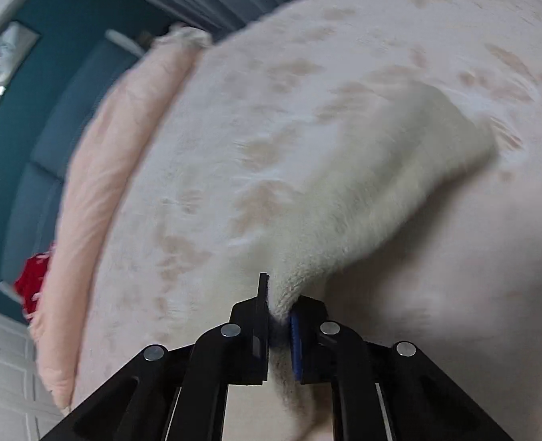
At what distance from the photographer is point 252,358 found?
73 mm

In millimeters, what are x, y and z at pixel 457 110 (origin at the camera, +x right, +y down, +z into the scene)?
(124, -73, 118)

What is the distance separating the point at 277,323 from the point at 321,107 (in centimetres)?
20.6

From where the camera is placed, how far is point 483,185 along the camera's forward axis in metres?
0.100

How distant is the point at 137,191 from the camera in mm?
602

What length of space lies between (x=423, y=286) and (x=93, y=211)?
2.823ft

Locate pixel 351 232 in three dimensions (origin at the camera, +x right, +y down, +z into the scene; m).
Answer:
(0.041, 0.006, 0.122)

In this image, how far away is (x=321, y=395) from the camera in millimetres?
115

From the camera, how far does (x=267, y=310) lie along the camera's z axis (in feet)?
0.313

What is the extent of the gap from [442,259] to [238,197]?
19.6 centimetres

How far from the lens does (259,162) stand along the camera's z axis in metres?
0.253

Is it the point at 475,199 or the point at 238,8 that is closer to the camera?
the point at 475,199

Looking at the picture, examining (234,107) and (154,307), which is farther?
(234,107)

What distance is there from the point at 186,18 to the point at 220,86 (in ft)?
4.846

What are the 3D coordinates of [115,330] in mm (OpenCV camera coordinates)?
(-289, 204, 361)

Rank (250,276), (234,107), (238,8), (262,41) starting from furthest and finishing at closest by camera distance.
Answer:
(238,8)
(262,41)
(234,107)
(250,276)

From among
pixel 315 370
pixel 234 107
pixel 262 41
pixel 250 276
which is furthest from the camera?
pixel 262 41

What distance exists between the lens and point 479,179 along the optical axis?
10.3 centimetres

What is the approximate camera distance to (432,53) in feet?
0.492

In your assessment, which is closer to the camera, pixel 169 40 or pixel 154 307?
pixel 154 307

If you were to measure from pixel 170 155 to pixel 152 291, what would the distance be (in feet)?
1.033

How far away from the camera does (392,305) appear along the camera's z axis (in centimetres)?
11.5
